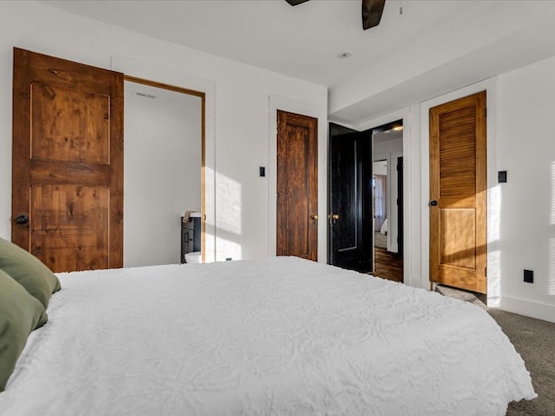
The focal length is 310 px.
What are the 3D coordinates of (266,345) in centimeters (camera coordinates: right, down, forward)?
(-3, 35, 77)

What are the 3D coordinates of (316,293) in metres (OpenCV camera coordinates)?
(0.16, 0.35, 1.23)

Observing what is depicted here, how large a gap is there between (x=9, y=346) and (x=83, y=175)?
223 cm

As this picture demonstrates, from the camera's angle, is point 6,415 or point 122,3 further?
point 122,3

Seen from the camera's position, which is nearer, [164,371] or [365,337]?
[164,371]

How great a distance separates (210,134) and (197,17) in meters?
1.06

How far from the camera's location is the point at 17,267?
1.03 metres

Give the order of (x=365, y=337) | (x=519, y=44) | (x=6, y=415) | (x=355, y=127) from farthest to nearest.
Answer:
(x=355, y=127), (x=519, y=44), (x=365, y=337), (x=6, y=415)

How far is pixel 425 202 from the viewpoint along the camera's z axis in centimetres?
366

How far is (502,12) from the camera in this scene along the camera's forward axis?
7.59ft

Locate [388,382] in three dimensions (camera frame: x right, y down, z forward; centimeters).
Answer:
(27, 42, 73)

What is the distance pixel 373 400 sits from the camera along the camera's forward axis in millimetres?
700

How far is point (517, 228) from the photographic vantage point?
2818 mm

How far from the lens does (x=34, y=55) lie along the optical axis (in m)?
2.36

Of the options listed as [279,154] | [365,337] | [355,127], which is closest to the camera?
[365,337]

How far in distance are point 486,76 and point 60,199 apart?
13.1 feet

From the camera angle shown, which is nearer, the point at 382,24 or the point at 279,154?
the point at 382,24

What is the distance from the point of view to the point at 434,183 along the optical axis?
355cm

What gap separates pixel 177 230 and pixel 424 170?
3.62 m

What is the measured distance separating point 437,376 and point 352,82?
12.2 ft

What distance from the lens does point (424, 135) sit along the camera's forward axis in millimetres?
3659

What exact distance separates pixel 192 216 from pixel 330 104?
8.11 ft

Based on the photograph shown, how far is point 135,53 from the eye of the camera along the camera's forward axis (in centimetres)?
289
